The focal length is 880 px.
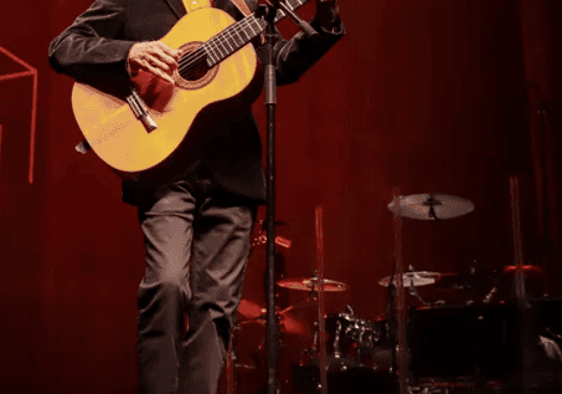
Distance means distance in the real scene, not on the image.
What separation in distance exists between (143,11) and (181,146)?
471mm

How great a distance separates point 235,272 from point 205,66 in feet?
1.90

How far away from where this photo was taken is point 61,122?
15.3 ft

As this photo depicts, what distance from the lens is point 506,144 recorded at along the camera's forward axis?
549 cm

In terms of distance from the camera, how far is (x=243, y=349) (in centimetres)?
452

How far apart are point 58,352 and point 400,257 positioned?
1.78 metres

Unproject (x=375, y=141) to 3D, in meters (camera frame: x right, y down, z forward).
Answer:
(0.56, -0.33, 5.26)

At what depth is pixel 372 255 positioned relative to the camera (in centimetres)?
515

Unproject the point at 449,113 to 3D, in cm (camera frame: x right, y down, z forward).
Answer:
(103, -51, 542)

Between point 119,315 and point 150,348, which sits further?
point 119,315

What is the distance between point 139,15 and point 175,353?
986mm

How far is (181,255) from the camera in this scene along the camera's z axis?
237 cm

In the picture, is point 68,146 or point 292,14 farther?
point 68,146

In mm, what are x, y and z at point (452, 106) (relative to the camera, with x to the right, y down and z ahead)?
(1051, -557, 5438)

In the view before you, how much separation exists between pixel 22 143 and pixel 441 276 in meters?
2.28

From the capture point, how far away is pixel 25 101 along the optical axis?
4629 millimetres

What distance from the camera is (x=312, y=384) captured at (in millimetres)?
4460

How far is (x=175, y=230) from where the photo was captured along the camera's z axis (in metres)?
2.38

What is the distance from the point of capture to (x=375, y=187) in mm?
5244

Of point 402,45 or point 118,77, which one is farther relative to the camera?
point 402,45

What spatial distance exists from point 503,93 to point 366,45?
93 cm
